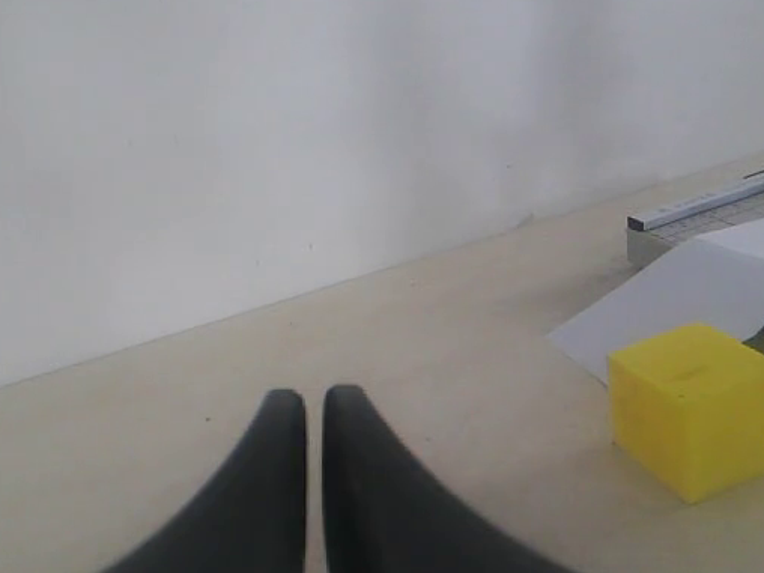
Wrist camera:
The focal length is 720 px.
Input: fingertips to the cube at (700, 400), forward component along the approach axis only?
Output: About 199 mm.
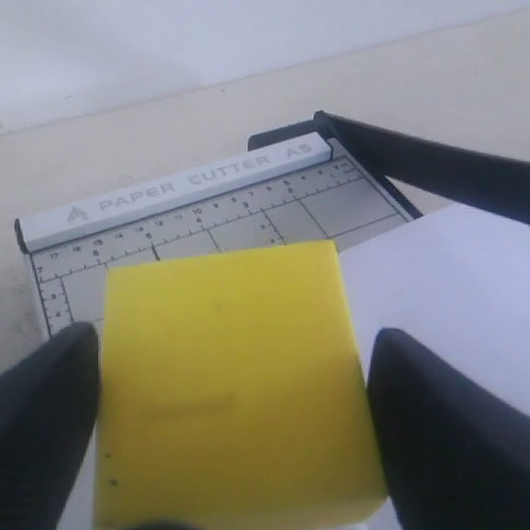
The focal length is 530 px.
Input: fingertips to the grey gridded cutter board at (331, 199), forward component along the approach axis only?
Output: About 156 mm.
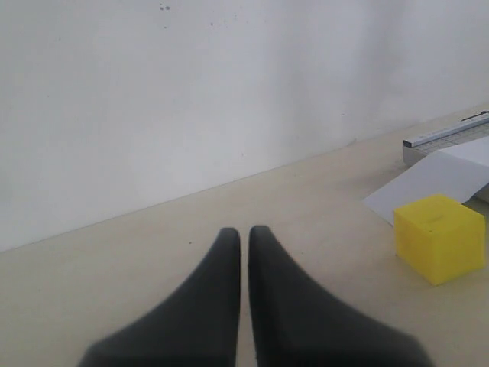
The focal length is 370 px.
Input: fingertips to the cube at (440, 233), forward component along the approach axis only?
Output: About 199 mm.
